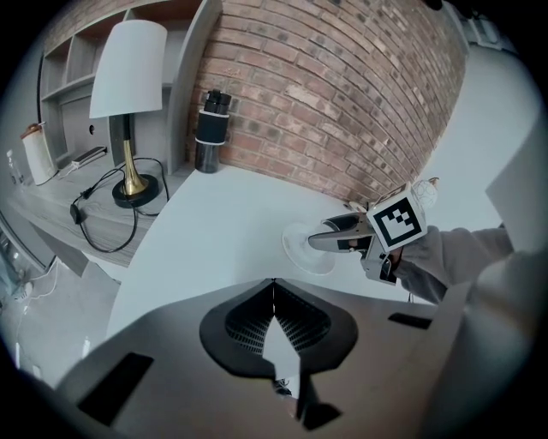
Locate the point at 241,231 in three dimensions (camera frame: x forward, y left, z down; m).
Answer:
(0.275, 0.067, 0.030)

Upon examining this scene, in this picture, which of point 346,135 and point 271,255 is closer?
point 271,255

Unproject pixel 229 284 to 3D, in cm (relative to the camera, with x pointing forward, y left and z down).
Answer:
(18.8, 6.7, 10.5)

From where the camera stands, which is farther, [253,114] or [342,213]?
[342,213]

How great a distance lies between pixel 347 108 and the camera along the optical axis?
0.373 m

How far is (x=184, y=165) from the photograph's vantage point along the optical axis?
417 mm

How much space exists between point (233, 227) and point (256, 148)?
0.347 metres

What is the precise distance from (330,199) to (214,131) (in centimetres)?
57.0

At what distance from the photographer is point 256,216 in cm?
32.9

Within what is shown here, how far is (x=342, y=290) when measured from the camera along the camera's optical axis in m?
0.241

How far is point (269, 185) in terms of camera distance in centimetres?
48.2

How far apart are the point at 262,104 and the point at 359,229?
0.475 meters

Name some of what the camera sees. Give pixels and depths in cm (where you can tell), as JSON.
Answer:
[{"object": "white-shaded lamp", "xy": [129, 64]}, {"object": "black flask", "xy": [210, 129], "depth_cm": 29.9}]

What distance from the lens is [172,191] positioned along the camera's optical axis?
0.306 metres

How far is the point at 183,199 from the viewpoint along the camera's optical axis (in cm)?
27.9

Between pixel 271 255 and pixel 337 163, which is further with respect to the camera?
pixel 337 163

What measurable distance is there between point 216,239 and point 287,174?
1.419 feet

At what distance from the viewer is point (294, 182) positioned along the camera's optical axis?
58.6 centimetres
